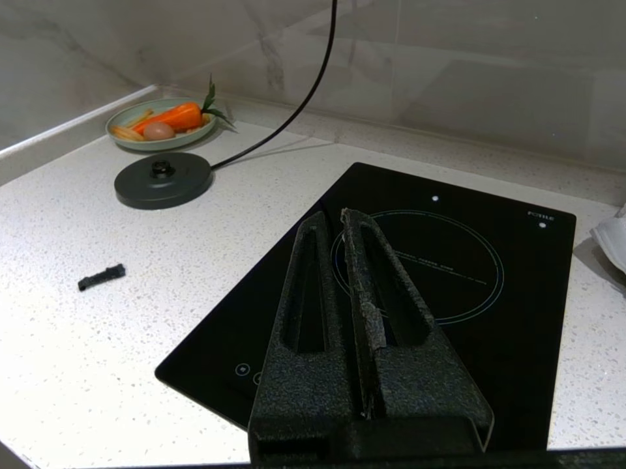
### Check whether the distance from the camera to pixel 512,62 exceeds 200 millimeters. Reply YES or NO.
YES.

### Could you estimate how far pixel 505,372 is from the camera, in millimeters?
363 millimeters.

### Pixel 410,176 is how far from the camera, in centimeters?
61.4 centimeters.

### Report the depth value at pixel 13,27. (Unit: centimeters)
59.8 centimeters.

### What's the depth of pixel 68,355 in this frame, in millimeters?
394 millimeters.

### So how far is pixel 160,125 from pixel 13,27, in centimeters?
23.6 centimeters.

